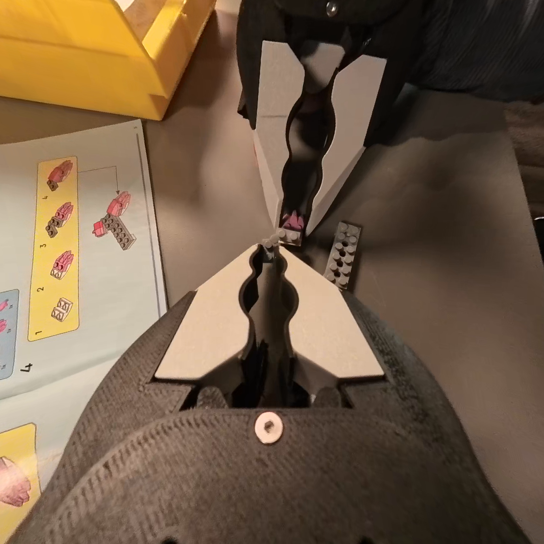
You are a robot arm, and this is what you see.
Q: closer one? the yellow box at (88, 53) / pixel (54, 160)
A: The yellow box at (88, 53).
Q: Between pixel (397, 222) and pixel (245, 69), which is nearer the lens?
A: Pixel (245, 69).
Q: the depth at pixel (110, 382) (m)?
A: 0.062 m.
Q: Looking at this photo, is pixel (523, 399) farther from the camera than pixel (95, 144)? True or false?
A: False.
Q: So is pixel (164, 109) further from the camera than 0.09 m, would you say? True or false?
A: True.
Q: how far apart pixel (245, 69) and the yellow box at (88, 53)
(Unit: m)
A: 0.118 m.
